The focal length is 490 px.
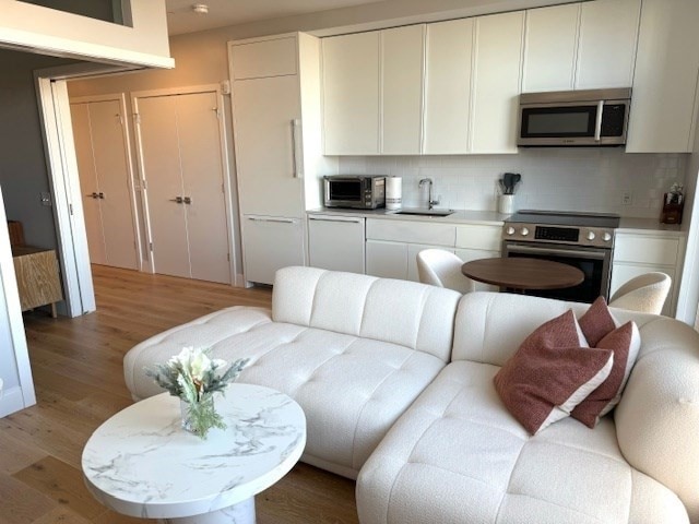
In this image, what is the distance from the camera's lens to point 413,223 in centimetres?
428

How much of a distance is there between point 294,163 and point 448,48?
67.0 inches

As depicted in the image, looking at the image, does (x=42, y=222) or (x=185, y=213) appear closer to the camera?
(x=42, y=222)

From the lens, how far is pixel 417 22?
13.6ft

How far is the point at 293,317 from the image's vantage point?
2.89 meters

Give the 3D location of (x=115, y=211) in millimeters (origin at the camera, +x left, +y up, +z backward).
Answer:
(2932, 636, -6141)

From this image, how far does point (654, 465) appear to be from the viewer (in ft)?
4.92

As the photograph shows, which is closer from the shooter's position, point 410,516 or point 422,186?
point 410,516

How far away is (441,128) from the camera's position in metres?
4.27

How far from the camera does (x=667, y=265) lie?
3.46m

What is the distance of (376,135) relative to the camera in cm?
457

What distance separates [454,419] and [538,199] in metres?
3.03

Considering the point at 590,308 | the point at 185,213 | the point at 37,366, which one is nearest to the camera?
the point at 590,308

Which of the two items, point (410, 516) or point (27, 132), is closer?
point (410, 516)

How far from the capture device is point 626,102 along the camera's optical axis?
140 inches

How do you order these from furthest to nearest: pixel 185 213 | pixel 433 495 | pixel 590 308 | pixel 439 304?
pixel 185 213 > pixel 439 304 > pixel 590 308 > pixel 433 495

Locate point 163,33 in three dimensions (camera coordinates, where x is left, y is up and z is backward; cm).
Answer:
(120, 147, -316)

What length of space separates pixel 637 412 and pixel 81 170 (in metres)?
6.58

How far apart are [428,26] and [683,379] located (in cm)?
352

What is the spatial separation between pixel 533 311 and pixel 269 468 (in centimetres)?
141

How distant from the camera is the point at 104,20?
2834 millimetres

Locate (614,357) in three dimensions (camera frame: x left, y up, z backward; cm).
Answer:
(-96, -35, -178)

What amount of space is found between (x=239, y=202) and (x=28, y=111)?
6.46ft
